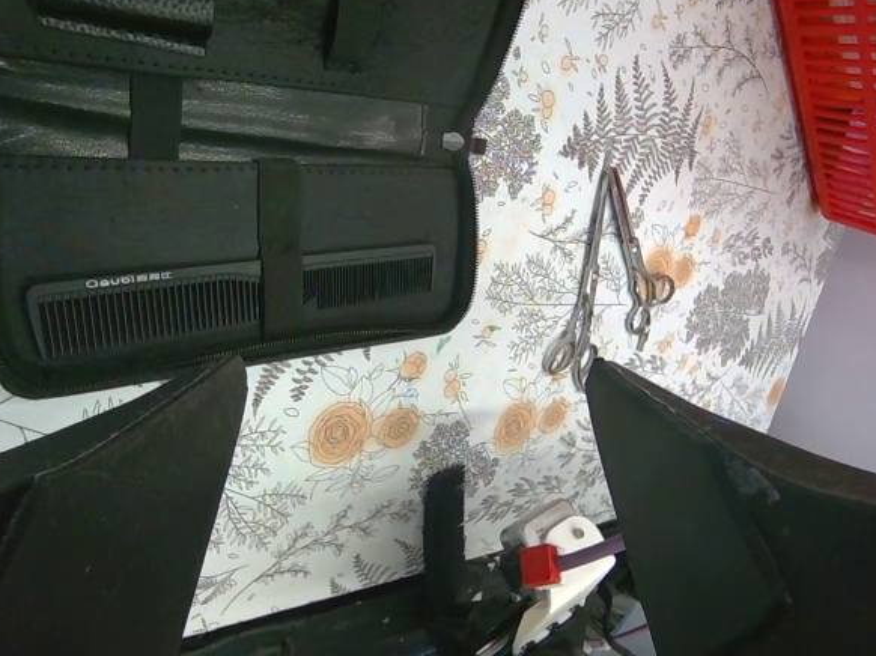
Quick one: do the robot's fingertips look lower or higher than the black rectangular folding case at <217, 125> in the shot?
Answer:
Lower.
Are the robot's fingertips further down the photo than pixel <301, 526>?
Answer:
No.
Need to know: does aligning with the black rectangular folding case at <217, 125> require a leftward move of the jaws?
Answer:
Yes.
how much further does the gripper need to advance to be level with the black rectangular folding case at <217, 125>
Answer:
0.120m.
